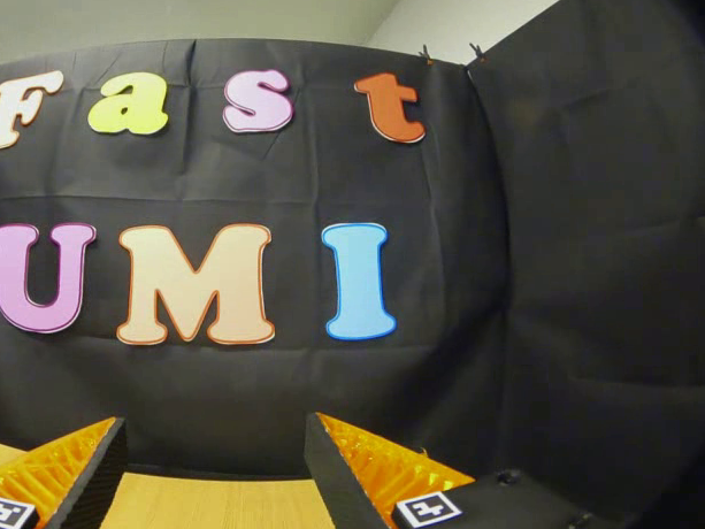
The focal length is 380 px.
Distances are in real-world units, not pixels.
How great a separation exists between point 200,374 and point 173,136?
0.706m

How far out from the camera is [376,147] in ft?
3.289

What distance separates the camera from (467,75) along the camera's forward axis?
1.226 m

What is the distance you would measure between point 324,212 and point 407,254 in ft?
0.770

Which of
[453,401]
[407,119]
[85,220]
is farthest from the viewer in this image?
[407,119]

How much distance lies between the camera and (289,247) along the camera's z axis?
873mm

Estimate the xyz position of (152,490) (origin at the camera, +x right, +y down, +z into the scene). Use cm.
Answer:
(-35.4, 52.8, 55.8)

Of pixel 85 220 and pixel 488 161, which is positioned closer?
pixel 85 220

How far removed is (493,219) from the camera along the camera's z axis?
1.054m

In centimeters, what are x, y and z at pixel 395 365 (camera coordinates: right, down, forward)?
(11.3, 26.0, 87.3)

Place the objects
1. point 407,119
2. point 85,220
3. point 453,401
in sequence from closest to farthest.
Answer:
point 85,220
point 453,401
point 407,119

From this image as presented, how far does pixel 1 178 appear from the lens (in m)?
0.712

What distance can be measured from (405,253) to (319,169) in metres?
0.318

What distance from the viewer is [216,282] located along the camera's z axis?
2.674 feet

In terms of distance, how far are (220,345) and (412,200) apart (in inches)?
24.77

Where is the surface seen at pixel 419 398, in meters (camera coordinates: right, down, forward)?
(0.188, 0.360, 0.884)

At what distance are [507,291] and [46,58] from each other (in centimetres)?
172.8

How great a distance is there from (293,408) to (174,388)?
279 mm

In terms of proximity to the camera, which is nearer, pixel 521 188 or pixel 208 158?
pixel 208 158

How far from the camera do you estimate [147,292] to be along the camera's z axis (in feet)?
2.530

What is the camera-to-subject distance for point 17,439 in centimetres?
58.3

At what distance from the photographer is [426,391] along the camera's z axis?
89.3 centimetres
